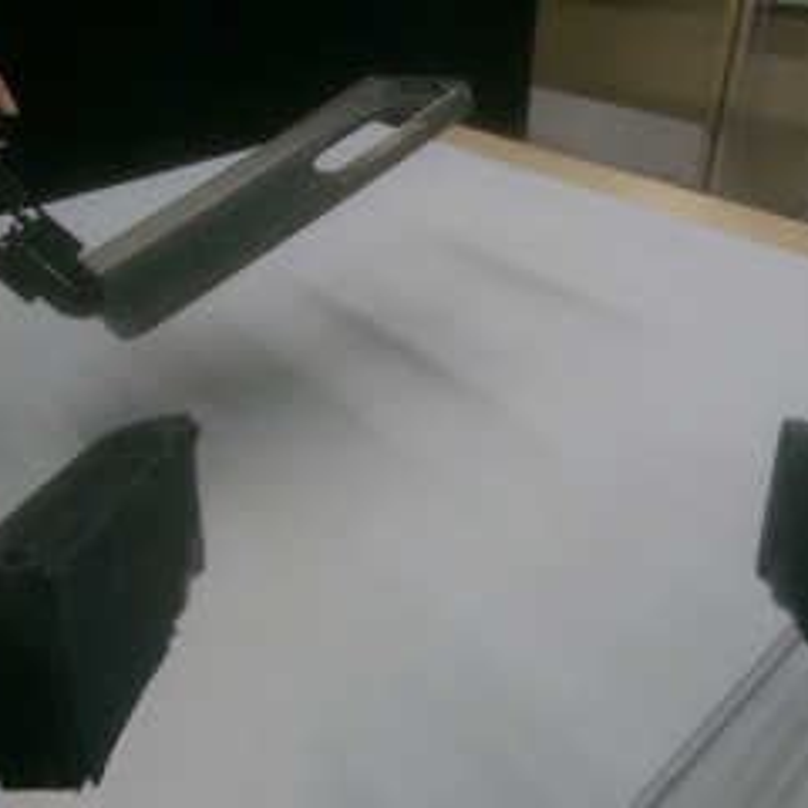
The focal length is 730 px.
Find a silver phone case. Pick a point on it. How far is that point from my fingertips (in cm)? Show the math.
Where the fingertips would meet: at (471, 447), depth ≈ 11.2 cm
Silver phone case: at (260, 190), depth ≈ 28.4 cm
Ahead = object depth - fingertip depth = 28.4 - 11.2 = 17.2 cm
Right of the fingertips ≈ -6.8 cm
Down from the fingertips ≈ -9.0 cm
Distance = √(ahead² + right² + down²) = √(17.2² + (-6.8)² + (-9.0)²) = 20.6 cm
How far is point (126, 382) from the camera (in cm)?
34.1
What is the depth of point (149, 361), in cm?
35.5
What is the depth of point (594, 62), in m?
1.822
